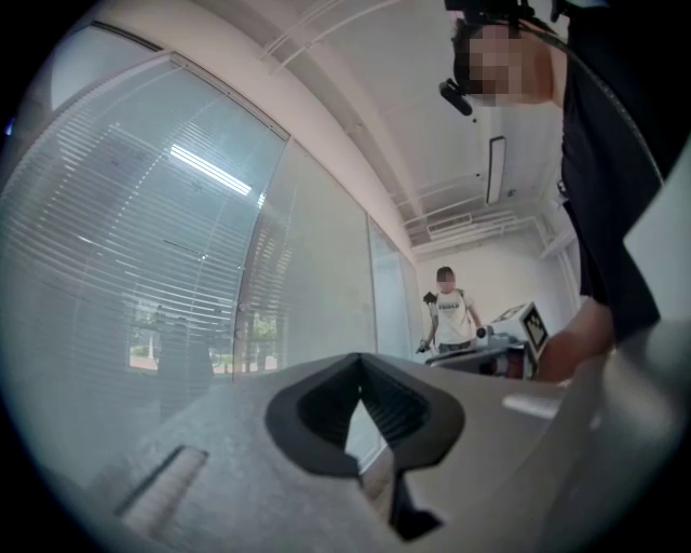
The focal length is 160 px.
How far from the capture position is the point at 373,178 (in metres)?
2.31

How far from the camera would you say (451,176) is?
227.5cm

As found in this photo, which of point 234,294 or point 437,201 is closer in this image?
point 234,294

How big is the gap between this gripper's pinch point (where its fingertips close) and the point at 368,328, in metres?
1.19

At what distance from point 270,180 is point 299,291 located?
599 mm

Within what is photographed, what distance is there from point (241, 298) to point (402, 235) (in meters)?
2.93

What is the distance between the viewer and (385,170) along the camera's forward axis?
7.894ft

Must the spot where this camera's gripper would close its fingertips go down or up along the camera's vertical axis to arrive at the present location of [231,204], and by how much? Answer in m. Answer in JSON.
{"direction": "up", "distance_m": 0.340}

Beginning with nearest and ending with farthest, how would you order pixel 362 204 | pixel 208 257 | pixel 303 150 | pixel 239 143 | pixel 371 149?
1. pixel 208 257
2. pixel 239 143
3. pixel 303 150
4. pixel 362 204
5. pixel 371 149

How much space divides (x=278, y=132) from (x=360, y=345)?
1.55 meters

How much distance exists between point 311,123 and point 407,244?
267.0 centimetres

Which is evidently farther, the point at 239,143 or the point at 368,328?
the point at 368,328

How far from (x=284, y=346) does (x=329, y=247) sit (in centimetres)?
65.1

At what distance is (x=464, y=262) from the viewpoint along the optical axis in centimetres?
295.7

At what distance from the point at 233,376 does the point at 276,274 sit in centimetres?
43.2

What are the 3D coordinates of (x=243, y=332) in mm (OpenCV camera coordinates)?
(-371, 207, 500)

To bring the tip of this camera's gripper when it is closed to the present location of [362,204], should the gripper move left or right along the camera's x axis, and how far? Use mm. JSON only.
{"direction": "right", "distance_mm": 139}

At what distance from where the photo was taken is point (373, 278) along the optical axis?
1486mm

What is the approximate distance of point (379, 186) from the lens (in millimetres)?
2513

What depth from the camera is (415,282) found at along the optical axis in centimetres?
305.4

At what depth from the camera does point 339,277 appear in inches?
42.20

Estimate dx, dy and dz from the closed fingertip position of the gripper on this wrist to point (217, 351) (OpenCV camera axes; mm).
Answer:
(-436, 202, 309)

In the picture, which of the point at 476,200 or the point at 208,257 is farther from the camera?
the point at 476,200

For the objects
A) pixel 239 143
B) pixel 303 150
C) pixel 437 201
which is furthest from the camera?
pixel 437 201

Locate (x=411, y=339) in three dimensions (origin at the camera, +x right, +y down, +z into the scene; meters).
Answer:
(0.893, 0.932, 2.122)

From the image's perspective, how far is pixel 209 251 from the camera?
47.3 cm

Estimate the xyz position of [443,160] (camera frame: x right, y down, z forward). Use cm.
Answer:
(148.1, -177.8, 203.7)
